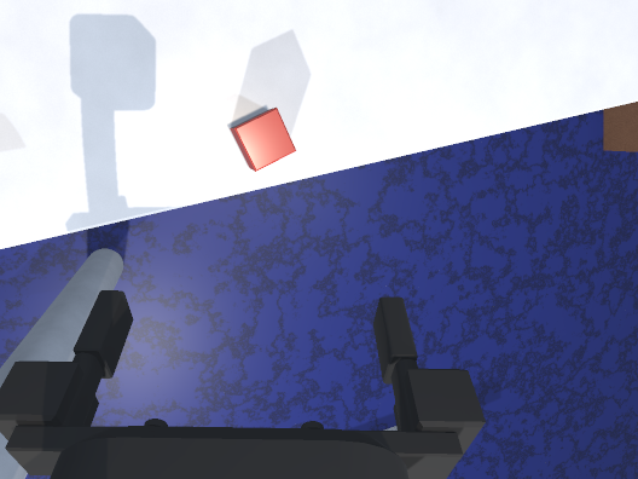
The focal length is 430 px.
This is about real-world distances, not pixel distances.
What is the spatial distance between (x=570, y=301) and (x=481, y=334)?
373 millimetres

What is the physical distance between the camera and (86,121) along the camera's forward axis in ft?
0.838

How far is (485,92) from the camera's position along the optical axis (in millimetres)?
331

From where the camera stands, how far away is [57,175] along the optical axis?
0.845 ft

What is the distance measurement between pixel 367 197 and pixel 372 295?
12.28 inches

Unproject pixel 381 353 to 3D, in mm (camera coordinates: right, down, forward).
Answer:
(19, 36, 135)

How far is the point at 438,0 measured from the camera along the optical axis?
0.303m

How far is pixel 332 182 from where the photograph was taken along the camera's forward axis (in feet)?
4.003

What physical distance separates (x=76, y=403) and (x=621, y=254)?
1900mm

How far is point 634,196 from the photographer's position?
1.563 meters

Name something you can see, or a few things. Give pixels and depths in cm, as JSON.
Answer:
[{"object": "cube", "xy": [264, 139], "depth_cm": 26.1}]

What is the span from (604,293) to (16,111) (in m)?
1.878

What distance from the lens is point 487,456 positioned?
1662 millimetres

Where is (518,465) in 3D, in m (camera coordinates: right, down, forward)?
(0.779, 0.881, 1.723)

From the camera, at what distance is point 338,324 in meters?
1.338
